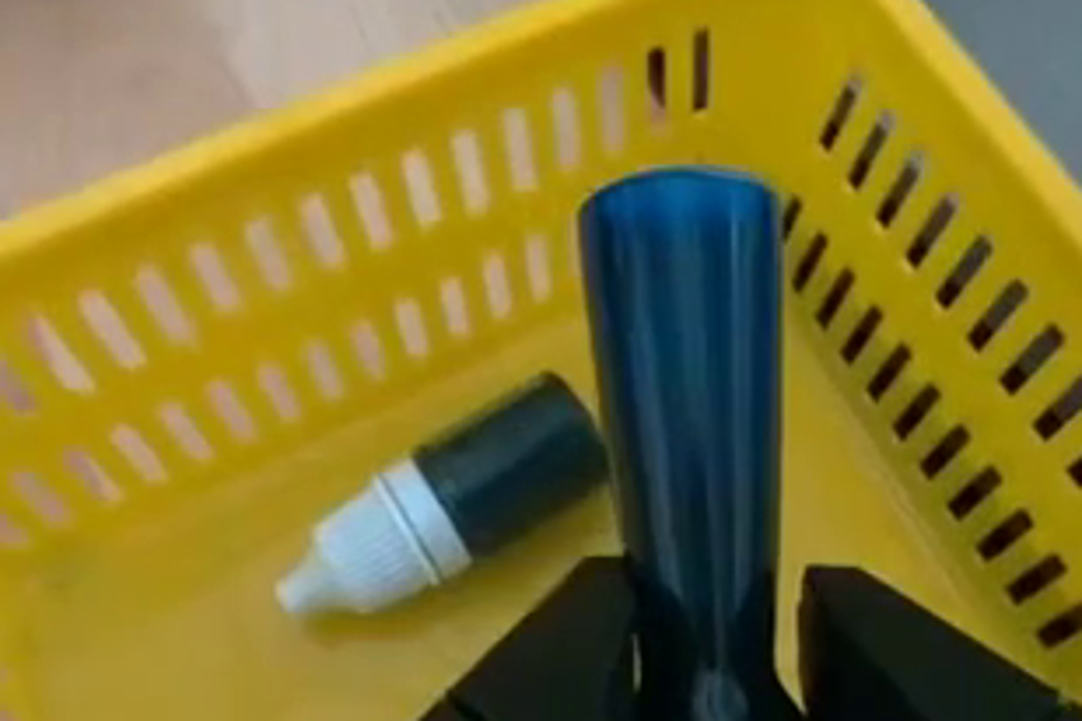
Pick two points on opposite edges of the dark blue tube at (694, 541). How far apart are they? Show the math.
Real size ~ 1.4 cm
Opposite edges: (623, 548), (780, 534)
Apparent size = sqrt((780 - 623)**2 + (548 - 534)**2) = 158 px
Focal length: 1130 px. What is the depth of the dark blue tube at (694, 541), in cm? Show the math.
Distance = focal length * real size / apparent size = 1130 * 1.4 / 158 = 10.0 cm
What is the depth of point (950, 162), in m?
0.133
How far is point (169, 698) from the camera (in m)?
0.154
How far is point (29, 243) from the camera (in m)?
0.119
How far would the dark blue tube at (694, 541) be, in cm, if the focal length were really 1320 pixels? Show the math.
Distance = focal length * real size / apparent size = 1320 * 1.4 / 158 = 11.7 cm
